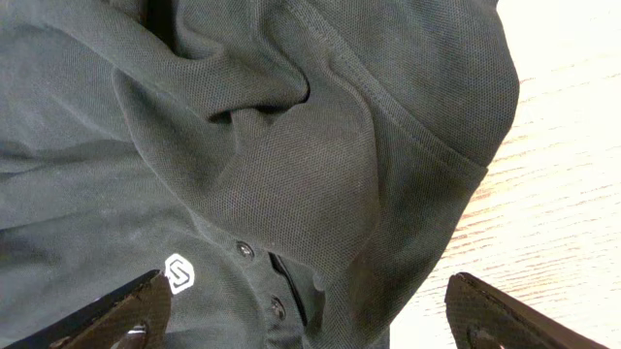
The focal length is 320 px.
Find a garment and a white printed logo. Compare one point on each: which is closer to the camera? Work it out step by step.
Garment: at (270, 151), depth ≈ 14.4 cm
White printed logo: at (179, 269), depth ≈ 19.3 cm
Depths: 14.4 < 19.3
Answer: garment
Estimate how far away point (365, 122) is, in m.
0.148
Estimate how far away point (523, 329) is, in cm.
6.2
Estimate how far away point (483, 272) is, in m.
0.156
